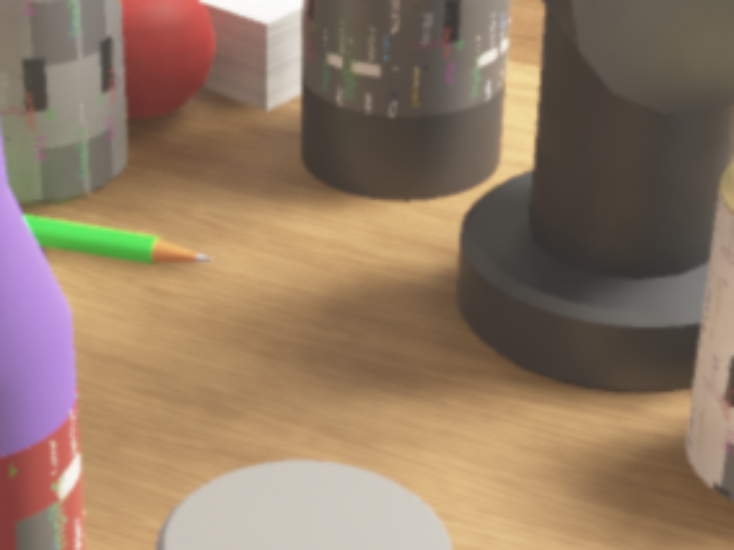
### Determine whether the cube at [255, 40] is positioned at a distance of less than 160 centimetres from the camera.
Yes

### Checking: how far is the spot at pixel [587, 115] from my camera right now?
73.5 centimetres

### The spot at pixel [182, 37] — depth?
90.9 centimetres

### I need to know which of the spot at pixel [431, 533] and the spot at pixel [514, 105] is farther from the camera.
The spot at pixel [514, 105]

